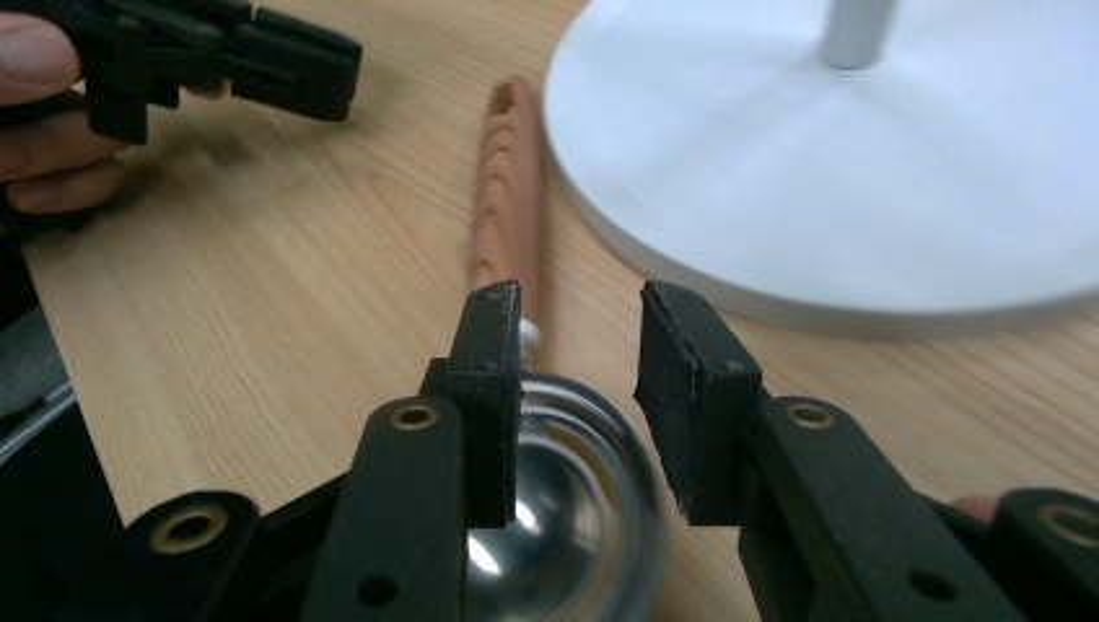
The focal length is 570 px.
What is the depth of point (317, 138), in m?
0.24
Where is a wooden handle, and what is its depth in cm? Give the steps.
Position in the image: (509, 174)
Edges: (475, 198), (537, 201)
Span in the image = sqrt((537 - 475)^2 + (201 - 198)^2) = 62 px
True span: about 1.9 cm
Distance from the camera = focal length * true span / span in the image = 570 * 1.9 / 62 = 17.5 cm
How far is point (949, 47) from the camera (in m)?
0.18
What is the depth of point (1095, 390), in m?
0.13
